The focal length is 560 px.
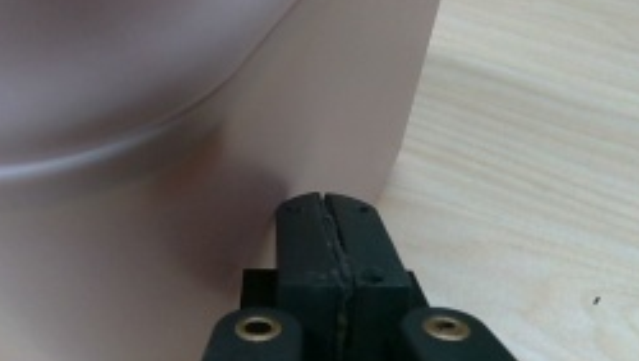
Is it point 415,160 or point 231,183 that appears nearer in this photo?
point 231,183

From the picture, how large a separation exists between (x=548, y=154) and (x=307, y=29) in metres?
0.180

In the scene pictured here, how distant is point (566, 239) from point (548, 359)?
0.050 m

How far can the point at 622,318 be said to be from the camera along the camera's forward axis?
0.611 ft

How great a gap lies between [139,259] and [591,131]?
0.721 feet

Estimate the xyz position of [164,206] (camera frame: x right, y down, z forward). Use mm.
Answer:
(-22, 4, 76)

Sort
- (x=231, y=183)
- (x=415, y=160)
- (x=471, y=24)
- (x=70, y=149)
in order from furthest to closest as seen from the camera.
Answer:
(x=471, y=24)
(x=415, y=160)
(x=231, y=183)
(x=70, y=149)

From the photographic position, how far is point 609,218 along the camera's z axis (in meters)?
0.214

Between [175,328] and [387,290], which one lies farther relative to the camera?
[175,328]

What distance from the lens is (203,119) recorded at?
0.070 m

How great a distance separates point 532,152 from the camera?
0.772 feet

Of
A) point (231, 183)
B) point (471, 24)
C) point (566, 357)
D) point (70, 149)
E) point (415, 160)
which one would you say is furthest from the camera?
point (471, 24)

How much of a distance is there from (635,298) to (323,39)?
160 millimetres

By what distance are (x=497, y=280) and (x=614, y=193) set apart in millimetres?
67

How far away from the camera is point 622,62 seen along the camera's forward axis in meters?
0.280

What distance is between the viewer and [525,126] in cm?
24.5

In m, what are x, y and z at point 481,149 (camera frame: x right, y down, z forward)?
(0.066, -0.012, 0.234)

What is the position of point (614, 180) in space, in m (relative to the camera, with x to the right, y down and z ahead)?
(0.115, 0.000, 0.228)

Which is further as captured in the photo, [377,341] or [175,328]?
[175,328]

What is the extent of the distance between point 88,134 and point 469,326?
53 millimetres

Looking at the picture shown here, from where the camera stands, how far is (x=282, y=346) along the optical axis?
66 mm

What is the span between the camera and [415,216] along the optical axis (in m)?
0.209

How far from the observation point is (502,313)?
18.4 centimetres
